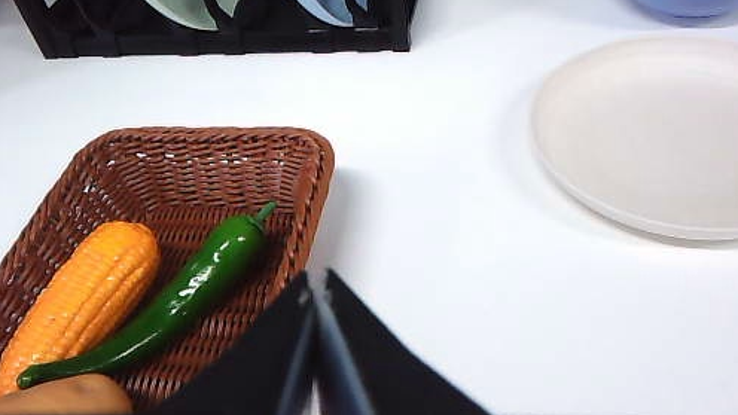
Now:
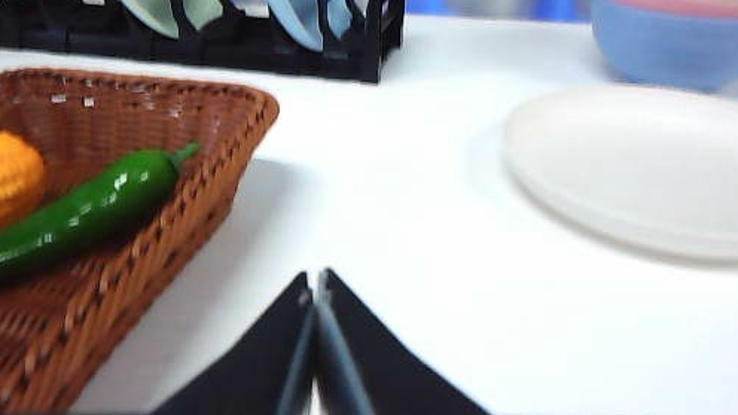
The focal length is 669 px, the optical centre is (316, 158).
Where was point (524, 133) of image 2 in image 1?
[550, 110]
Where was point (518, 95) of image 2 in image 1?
[543, 43]
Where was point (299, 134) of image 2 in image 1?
[348, 129]
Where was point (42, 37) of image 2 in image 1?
[94, 44]
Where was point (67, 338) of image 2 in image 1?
out of view
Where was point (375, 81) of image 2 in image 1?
[406, 48]
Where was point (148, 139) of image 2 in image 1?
[226, 180]
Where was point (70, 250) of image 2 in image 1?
[197, 314]
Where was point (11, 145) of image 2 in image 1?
[129, 235]
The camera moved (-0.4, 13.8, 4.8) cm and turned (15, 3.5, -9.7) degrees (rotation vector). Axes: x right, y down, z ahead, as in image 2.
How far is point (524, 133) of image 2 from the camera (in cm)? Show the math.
Same point in image 1: (550, 110)
Lens distortion: small
Corrected for the turn = (550, 110) rotated by (-15, -3.5, 9.7) degrees = (500, 323)
Shift in y = 323 − 133 = 190 px
Pixels from centre = 323 − 158 = 165 px
Depth = (focal length × move down − pixels from centre × move ahead) ÷ shift = (669 × 13.8 − 165 × 4.8) ÷ 190 = (9232.2 − 792) ÷ 190 = 8440.2 ÷ 190 = 44.4 cm
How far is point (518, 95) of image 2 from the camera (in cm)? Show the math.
Same point in image 1: (543, 43)
Lens distortion: small
Corrected for the turn = (543, 43) rotated by (-15, -3.5, 9.7) degrees = (499, 255)
Shift in y = 255 − 95 = 160 px
Pixels from centre = 255 − 158 = 97 px
Depth = (focal length × move down − pixels from centre × move ahead) ÷ shift = (669 × 13.8 − 97 × 4.8) ÷ 160 = (9232.2 − 465.6) ÷ 160 = 8766.6 ÷ 160 = 54.8 cm
